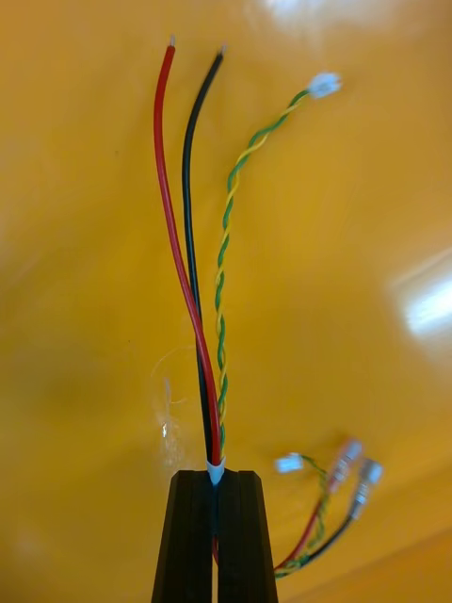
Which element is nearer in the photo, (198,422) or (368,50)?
(368,50)

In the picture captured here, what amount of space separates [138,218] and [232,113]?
38 millimetres

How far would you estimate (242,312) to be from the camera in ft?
0.399

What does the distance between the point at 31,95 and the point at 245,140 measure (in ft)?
0.184

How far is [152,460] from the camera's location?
14.0 cm

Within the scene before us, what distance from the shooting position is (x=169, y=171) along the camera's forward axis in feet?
0.339

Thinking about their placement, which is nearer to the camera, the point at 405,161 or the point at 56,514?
the point at 405,161

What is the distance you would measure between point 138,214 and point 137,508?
11.7cm

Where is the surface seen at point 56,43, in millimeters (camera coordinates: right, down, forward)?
(-39, -63, 90)

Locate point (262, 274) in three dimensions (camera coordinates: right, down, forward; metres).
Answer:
(0.014, -0.008, 0.117)

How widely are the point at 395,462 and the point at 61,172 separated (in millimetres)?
165

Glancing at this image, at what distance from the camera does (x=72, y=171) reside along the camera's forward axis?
101 millimetres

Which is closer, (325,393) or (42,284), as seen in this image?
(42,284)

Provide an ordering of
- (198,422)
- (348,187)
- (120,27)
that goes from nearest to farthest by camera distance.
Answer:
(120,27) < (348,187) < (198,422)

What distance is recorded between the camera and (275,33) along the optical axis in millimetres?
94

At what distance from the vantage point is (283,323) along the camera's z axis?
4.91 inches

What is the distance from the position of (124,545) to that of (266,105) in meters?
0.175

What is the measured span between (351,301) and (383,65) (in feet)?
0.226

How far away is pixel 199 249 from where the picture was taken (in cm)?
11.2

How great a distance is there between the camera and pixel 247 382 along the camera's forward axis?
5.18 inches

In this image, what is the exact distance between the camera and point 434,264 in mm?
123

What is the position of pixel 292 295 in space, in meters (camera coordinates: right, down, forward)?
(0.024, -0.002, 0.121)

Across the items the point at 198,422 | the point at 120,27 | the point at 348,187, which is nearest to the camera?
the point at 120,27
